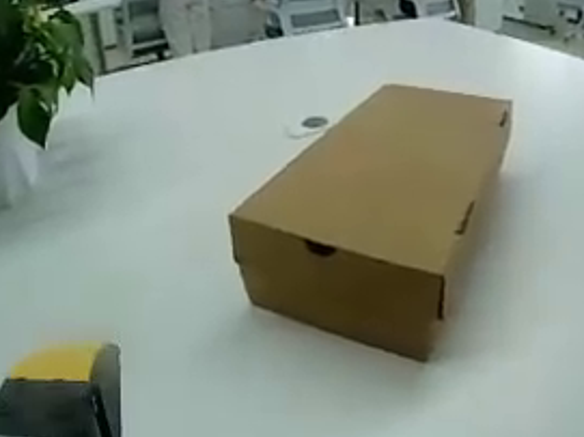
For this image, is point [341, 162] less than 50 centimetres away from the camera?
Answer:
Yes.
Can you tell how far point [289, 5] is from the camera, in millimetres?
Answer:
The depth is 2519 millimetres.
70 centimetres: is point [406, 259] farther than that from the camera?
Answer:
No.
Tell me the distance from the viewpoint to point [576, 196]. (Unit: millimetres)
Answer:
About 437 millimetres.
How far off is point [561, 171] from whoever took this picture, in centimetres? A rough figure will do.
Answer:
About 48 centimetres.
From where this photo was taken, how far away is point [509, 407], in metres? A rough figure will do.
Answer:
I'd estimate 0.26 metres.
